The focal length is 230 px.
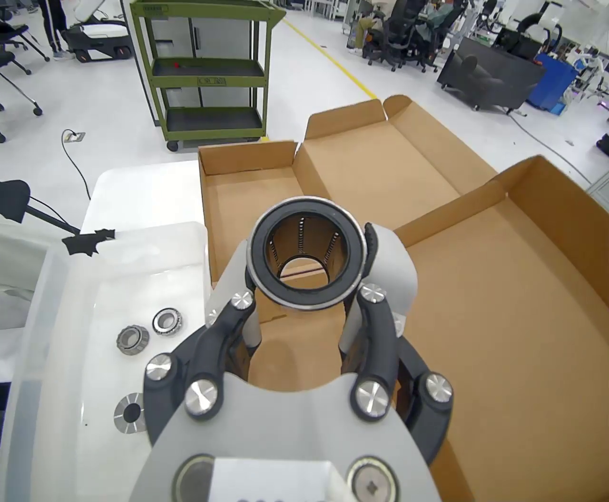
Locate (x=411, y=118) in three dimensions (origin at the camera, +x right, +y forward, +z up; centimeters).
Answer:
(23.8, 46.3, 26.3)

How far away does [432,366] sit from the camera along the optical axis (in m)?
0.240

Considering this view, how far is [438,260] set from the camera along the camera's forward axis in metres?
0.276

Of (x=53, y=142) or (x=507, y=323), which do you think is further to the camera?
(x=53, y=142)

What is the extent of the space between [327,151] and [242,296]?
0.444m

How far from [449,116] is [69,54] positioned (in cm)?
435.6

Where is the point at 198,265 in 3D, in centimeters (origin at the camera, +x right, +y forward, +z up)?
(-16.5, 37.7, -3.6)

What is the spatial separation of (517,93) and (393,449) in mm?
3987

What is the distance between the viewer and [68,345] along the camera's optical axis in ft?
0.948

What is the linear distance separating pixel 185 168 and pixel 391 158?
44.5 centimetres

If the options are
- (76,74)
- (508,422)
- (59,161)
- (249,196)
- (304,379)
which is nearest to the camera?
(508,422)

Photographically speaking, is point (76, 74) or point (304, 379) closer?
point (304, 379)

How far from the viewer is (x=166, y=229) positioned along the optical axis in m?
0.302

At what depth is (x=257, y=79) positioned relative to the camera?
1251 mm

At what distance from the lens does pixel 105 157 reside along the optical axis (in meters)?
1.407

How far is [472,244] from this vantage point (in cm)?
26.3

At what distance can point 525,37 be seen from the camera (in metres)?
2.058

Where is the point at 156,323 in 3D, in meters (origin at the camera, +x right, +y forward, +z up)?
(-0.192, 0.306, -0.108)

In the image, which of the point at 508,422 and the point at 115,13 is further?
the point at 115,13

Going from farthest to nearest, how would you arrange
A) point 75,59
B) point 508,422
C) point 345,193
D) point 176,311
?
point 75,59
point 345,193
point 176,311
point 508,422

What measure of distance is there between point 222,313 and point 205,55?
70.80 inches

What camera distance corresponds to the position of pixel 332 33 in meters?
3.873

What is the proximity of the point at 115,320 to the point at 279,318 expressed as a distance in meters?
0.234
